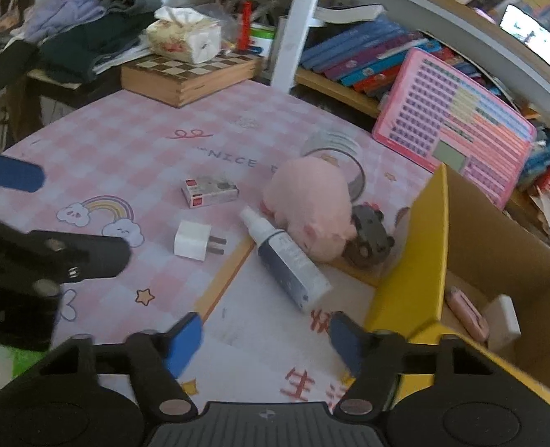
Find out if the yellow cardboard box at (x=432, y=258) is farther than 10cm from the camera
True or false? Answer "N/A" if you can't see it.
true
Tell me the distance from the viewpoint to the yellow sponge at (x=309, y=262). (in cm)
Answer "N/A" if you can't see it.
N/A
